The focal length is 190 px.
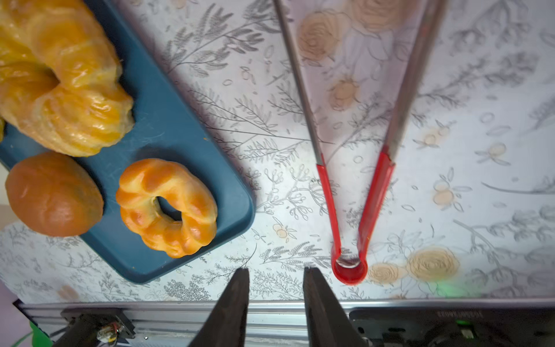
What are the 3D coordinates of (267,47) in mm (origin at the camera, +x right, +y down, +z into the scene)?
(-4, -85, 143)

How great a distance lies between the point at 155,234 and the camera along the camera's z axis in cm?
21.0

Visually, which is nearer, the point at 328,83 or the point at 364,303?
the point at 328,83

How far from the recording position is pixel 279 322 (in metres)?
0.264

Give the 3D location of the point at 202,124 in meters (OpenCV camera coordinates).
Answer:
(-0.064, -0.040, 0.176)

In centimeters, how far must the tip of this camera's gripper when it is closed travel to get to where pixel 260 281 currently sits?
16.9

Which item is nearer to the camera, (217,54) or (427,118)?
(427,118)

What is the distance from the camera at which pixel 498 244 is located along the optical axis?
0.498 ft

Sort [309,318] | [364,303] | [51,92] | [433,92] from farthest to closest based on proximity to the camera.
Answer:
[364,303] > [51,92] > [433,92] > [309,318]

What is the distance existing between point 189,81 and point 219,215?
12.7 cm

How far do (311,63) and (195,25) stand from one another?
0.310 ft

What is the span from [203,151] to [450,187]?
20.7 cm

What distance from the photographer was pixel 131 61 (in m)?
0.169

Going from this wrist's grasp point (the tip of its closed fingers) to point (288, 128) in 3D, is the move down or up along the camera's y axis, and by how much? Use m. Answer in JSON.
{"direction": "up", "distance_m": 0.085}

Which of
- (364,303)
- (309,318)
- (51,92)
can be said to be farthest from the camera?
(364,303)

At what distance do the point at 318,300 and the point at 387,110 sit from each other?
0.126 meters

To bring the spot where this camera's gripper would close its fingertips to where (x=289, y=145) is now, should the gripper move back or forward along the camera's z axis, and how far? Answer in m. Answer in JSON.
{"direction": "forward", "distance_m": 0.072}

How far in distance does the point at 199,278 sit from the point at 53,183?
19.4cm

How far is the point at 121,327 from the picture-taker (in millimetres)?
375

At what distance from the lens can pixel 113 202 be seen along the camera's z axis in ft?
0.829

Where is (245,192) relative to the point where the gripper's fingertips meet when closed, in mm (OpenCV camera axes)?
(-29, -32, 99)

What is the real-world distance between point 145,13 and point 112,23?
0.099 ft

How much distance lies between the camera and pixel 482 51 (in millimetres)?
114

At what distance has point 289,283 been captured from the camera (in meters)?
0.231

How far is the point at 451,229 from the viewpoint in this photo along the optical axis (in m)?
0.157

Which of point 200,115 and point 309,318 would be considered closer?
point 309,318

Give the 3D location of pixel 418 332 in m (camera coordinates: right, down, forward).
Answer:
(0.150, 0.154, 0.199)
